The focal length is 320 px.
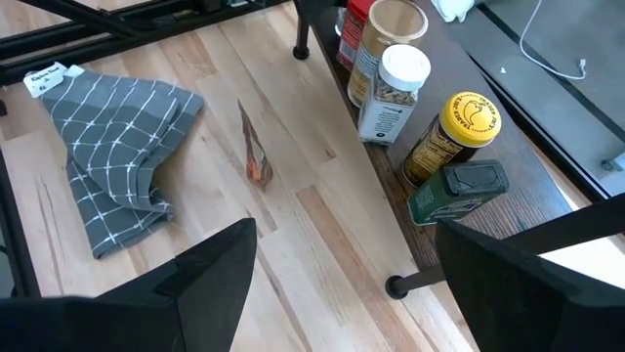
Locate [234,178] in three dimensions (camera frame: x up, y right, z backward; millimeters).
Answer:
(-1, -119, -449)

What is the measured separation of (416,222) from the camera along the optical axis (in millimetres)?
318

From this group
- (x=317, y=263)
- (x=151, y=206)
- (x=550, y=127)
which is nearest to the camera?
(x=151, y=206)

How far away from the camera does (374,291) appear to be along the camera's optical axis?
40.5cm

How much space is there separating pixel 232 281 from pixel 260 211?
35.4 centimetres

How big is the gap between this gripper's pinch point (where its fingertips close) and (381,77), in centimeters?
20.7

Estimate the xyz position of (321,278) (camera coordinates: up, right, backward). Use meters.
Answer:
(-0.128, 0.004, -0.404)

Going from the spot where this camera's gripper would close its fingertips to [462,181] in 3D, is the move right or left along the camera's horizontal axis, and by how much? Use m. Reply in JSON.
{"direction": "right", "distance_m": 0.108}

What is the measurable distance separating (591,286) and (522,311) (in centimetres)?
1.3

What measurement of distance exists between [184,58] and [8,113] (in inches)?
10.16

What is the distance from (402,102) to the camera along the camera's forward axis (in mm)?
291

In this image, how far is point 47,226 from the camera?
0.392 metres

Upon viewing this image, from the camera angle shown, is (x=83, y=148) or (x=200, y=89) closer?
(x=83, y=148)

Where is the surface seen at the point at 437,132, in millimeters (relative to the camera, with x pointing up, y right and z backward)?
(38, 101, -268)

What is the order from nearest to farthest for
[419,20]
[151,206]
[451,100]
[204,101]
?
[451,100] < [419,20] < [151,206] < [204,101]

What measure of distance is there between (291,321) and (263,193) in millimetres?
171

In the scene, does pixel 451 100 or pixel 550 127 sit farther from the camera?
pixel 550 127

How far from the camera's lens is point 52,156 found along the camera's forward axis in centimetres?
43.0

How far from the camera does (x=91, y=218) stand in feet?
1.247

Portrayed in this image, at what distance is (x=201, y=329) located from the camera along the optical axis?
0.068m

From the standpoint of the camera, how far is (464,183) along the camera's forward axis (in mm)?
261

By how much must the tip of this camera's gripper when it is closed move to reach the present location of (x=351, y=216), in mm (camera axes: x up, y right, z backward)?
(-36, 35, -335)

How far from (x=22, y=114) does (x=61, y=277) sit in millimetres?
256

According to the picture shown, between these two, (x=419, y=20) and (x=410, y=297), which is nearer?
(x=419, y=20)

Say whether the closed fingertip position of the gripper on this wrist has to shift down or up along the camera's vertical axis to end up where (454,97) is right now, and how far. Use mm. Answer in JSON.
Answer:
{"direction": "up", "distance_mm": 85}

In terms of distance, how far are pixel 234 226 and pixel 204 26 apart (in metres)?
0.576

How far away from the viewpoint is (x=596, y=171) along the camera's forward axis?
1543 millimetres
